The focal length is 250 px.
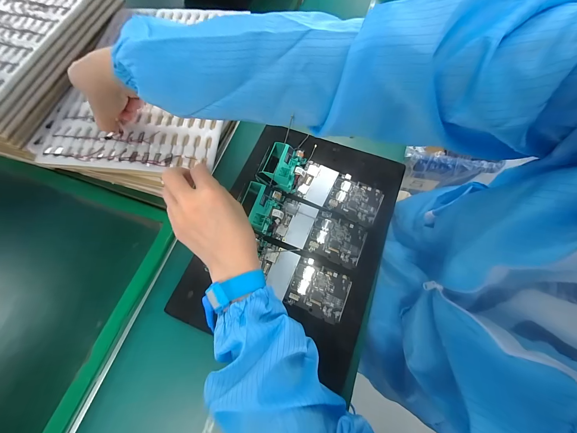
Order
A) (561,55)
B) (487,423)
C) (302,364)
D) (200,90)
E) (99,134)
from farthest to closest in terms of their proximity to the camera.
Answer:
(99,134) > (302,364) > (200,90) > (487,423) > (561,55)

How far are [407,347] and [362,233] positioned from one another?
151 mm

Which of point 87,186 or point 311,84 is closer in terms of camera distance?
point 311,84

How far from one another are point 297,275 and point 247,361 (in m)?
0.139

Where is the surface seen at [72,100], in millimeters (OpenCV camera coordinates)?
(-312, -167, 363)

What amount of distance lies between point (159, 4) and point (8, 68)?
587 millimetres

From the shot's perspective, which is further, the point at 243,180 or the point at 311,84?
the point at 243,180

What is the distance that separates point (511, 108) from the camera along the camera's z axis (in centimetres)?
16.1

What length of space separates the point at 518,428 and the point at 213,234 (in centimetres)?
26.5

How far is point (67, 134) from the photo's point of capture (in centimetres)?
34.5

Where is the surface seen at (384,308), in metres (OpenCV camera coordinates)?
(0.151, 0.145, 0.398)

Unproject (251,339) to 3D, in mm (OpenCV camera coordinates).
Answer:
(-30, 101, 207)

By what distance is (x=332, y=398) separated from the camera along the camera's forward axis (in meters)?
0.234

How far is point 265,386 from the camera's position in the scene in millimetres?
208

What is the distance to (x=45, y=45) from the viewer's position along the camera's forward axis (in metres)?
0.353

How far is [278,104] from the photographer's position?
9.03 inches

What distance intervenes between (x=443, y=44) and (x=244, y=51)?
141 millimetres

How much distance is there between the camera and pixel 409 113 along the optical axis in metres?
0.199

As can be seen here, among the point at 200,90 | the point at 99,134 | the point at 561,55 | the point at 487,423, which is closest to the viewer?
the point at 561,55

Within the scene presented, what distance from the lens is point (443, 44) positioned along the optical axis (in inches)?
6.59

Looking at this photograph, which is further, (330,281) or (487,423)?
(330,281)

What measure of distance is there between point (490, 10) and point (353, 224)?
0.853ft

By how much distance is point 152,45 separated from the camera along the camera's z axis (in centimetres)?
19.7
